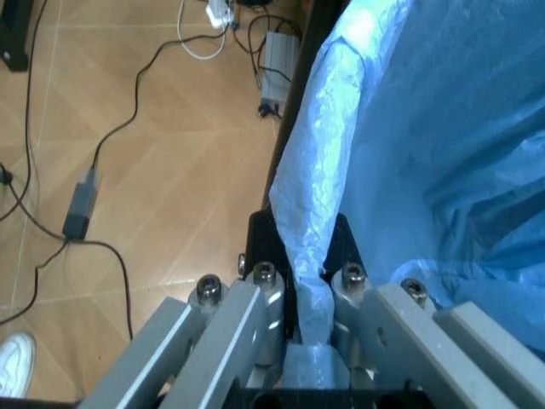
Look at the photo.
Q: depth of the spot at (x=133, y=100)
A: roughly 99.1 cm
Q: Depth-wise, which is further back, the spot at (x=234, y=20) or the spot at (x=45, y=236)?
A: the spot at (x=234, y=20)
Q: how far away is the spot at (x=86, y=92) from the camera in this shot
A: roughly 97.7 cm
